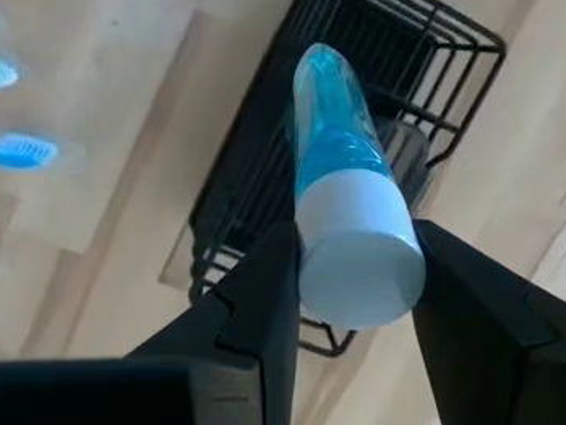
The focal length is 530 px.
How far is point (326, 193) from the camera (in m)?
0.099
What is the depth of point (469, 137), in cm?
32.4
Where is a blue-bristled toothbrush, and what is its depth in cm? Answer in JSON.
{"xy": [18, 153], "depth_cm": 27.3}
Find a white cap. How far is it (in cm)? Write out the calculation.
Location: (360, 276)
Edge pixels: (355, 169), (365, 327)
Size in pixels = √((365 − 355)² + (327 − 169)²) = 158 px
Real size ≈ 2.9 cm
Distance from the camera = focal length × real size / size in pixels = 530 × 2.9 / 158 = 9.7 cm
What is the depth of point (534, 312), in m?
0.068
